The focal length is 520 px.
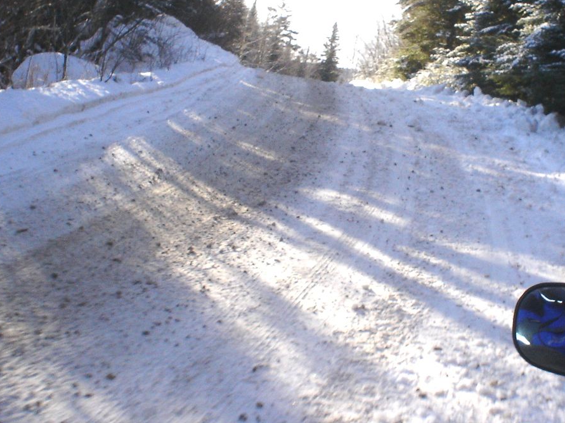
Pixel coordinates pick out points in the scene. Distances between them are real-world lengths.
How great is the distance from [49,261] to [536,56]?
26.6ft

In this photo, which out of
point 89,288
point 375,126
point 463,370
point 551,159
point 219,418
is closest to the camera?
point 219,418

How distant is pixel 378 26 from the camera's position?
65.2 m

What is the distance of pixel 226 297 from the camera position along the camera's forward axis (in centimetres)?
381

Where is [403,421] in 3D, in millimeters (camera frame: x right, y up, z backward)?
(621, -1060, -2708)

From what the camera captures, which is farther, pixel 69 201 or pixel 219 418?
pixel 69 201

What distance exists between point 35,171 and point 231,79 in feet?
24.5

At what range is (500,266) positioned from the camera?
14.4ft

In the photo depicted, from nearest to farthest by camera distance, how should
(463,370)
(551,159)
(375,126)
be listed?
(463,370), (551,159), (375,126)

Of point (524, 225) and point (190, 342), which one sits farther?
point (524, 225)

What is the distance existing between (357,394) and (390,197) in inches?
131

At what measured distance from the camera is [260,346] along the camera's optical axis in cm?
328

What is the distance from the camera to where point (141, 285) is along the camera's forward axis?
3844 millimetres

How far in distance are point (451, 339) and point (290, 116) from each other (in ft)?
21.5

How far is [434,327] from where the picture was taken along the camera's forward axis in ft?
11.7

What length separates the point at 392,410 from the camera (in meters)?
2.79

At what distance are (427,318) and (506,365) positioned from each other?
0.65m

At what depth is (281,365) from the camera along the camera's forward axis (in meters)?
3.11

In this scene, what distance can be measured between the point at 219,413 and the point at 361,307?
144cm

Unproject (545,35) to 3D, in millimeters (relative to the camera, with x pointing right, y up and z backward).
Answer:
(4392, 2940, -8179)

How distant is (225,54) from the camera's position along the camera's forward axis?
2047cm

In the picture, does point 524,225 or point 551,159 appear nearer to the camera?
point 524,225

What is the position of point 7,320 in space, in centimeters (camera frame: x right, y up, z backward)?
(-155, -61, -323)
